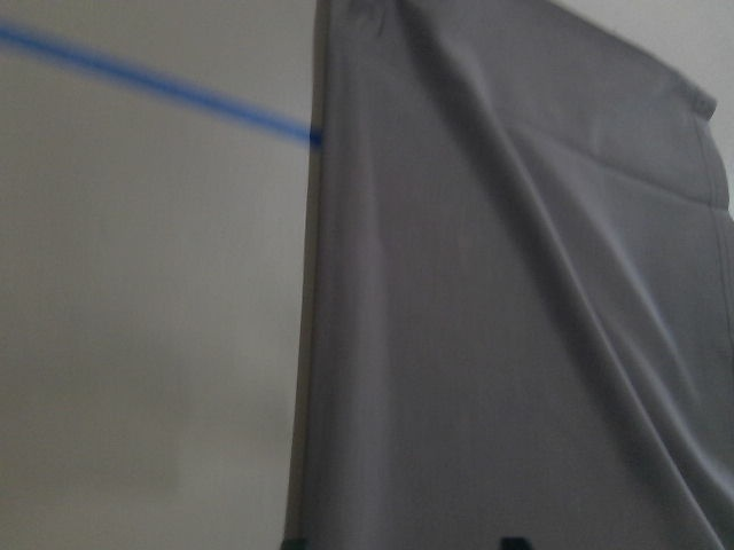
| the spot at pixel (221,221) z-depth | 22.7 cm. |
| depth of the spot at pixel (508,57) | 34.0 cm. |
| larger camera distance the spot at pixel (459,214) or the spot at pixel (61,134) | The spot at pixel (459,214). |
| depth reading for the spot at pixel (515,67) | 34.1 cm. |
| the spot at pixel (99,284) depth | 19.9 cm. |
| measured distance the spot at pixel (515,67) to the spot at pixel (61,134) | 26.4 cm. |
